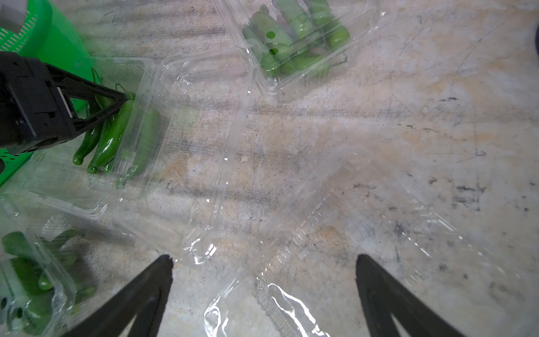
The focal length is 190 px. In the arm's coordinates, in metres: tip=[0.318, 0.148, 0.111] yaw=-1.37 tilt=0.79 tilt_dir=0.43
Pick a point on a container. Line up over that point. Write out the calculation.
Container: at (356, 211)
Going straight down, the gripper lands at: (286, 246)
Gap right in the picture ≈ 0.070 m
Gap up in the picture ≈ 0.032 m
Picture right, in the arm's axes = (cos(yaw), sin(yaw)) = (cos(-1.37), sin(-1.37)) = (0.199, -0.980)
Picture up, in the arm's axes = (-sin(yaw), cos(yaw)) = (0.980, 0.199)
Move = gap right · picture right + gap up · picture up = 0.070 · (0.199, -0.980) + 0.032 · (0.980, 0.199) = (0.045, -0.062) m
Goal = tip + move = (0.318, 0.148) + (0.045, -0.062) = (0.363, 0.086) m
Length of the move = √(0.045² + (-0.062)²) = 0.077 m
Lined up before moving (within 0.02 m)? 0.077 ≥ 0.02, so no
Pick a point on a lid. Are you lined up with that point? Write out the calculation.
Lid: at (173, 174)
Going straight down, the gripper lands at: (286, 246)
Gap right in the picture ≈ -0.142 m
Gap up in the picture ≈ 0.075 m
Picture right, in the arm's axes = (cos(yaw), sin(yaw)) = (cos(-1.37), sin(-1.37)) = (0.199, -0.980)
Picture up, in the arm's axes = (-sin(yaw), cos(yaw)) = (0.980, 0.199)
Move = gap right · picture right + gap up · picture up = -0.142 · (0.199, -0.980) + 0.075 · (0.980, 0.199) = (0.045, 0.154) m
Goal = tip + move = (0.318, 0.148) + (0.045, 0.154) = (0.363, 0.302) m
Length of the move = √(0.045² + 0.154²) = 0.160 m
Lined up (within 0.02 m)? 0.160 ≥ 0.02, so no
